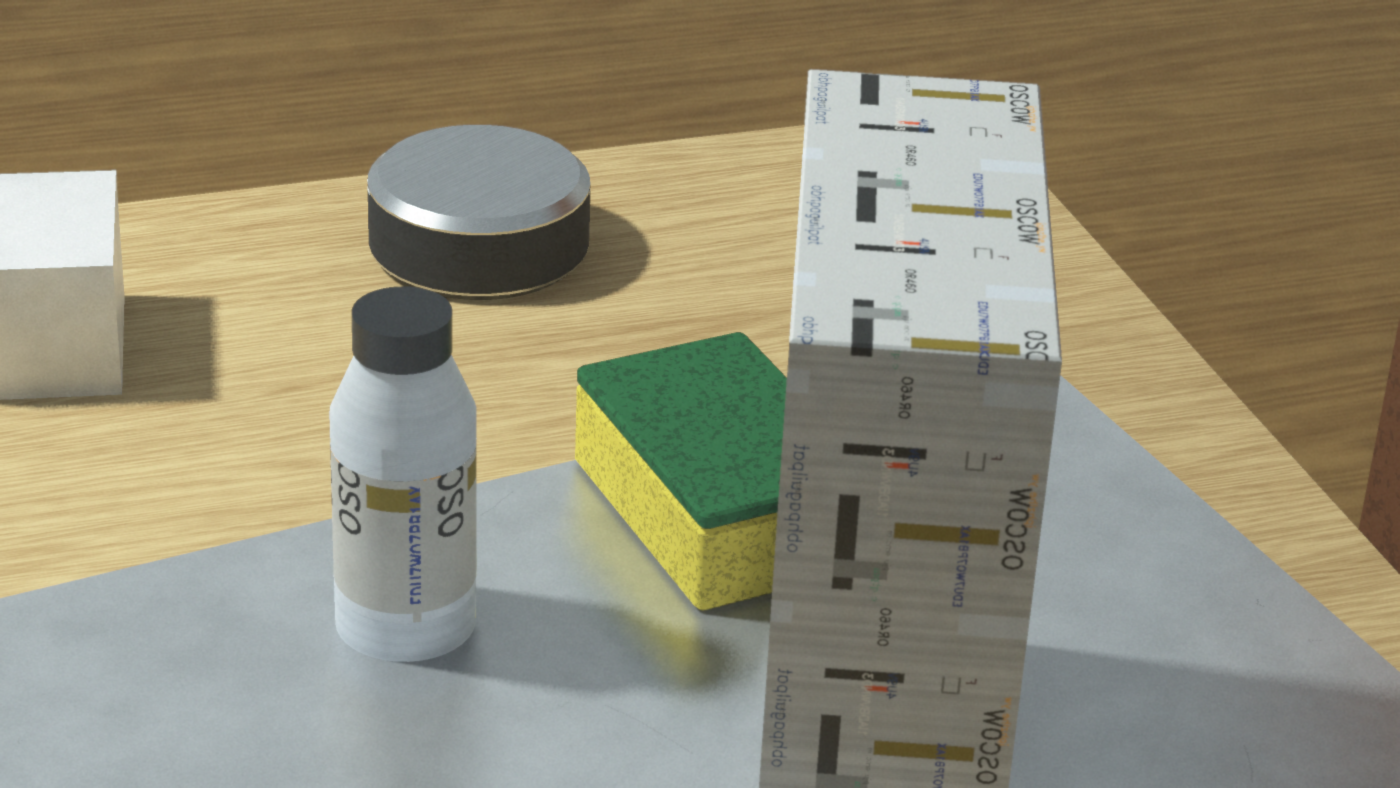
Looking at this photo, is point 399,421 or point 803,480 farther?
point 399,421

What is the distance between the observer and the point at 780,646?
0.759 meters

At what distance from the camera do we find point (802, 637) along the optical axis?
757mm

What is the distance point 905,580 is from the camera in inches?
29.38

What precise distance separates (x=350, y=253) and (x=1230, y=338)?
1.811 m

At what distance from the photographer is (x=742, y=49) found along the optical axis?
3.337m

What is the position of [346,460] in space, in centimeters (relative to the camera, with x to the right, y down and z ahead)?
(-10.6, 2.0, 88.7)

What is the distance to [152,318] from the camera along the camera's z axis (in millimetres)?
1090

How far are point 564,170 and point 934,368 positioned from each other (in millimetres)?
437

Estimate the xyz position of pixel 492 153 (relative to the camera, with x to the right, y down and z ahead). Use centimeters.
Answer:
(-8.0, -9.3, 113.8)

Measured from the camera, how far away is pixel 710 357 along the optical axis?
39.67 inches

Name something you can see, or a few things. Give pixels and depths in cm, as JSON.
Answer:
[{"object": "bottle", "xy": [403, 482], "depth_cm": 88.3}, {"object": "sponge", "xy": [691, 459], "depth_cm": 95.3}]

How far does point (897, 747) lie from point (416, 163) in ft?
1.407

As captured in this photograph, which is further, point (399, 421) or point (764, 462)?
point (764, 462)

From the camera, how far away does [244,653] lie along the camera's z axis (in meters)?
0.918

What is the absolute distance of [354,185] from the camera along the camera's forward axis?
1.186m

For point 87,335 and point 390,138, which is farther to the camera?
point 390,138

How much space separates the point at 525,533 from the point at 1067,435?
202mm
